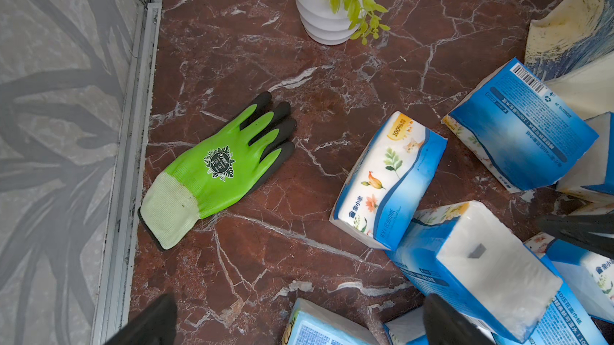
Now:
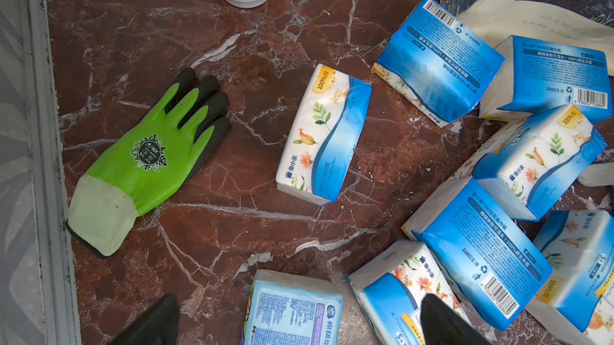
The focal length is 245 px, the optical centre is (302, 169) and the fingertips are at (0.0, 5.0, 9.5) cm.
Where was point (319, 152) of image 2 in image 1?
[385, 197]
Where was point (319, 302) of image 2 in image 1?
out of view
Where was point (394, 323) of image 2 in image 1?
out of view
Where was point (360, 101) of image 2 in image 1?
[433, 154]
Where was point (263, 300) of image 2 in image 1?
[303, 333]
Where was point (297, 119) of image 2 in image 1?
[366, 160]
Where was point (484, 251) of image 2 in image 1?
[550, 342]
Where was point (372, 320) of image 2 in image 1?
out of view
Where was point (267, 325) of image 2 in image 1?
out of view
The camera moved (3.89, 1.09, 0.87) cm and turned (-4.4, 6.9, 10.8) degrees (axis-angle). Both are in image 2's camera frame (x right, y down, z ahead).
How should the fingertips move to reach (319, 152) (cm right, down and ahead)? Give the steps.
Match in image 1: (385, 197)
Lens distortion: small
Corrected for the turn = (385, 197) rotated by (4.4, -6.9, -10.8) degrees = (355, 165)
Disparity in x = 355 - 319 = 36 px
Pixels from centre = 355 - 302 = 53 px
Depth = (focal length * move right - pixels from centre * move ahead) / disparity = (245 * 3.89 - 53 * 0.87) / 36 = (953.05 - 46.11) / 36 = 906.94 / 36 = 25.2 cm
Right of the camera = (x - centre x) * depth / focal length = (319 - 302) * 25.2 / 245 = 1.7 cm
Down from the camera = (y - centre y) * depth / focal length = (152 - 169) * 25.2 / 245 = -1.7 cm
Offset = (right, down, depth) - fingertips = (1.7, -1.7, 25.2) - (0.0, 5.0, 9.5) = (1.7, -6.7, 15.7) cm
Is that point where the fingertips would close? no
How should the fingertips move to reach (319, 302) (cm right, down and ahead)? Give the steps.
Match in image 1: out of view, so can't triangulate
Estimated depth: about 25.9 cm
Right of the camera: about 1.8 cm
Down from the camera: about 13.2 cm
Offset = (right, down, depth) - fingertips = (1.8, 13.2, 25.9) - (0.0, 5.0, 9.5) = (1.8, 8.2, 16.4) cm
Is that point where the fingertips would close? no
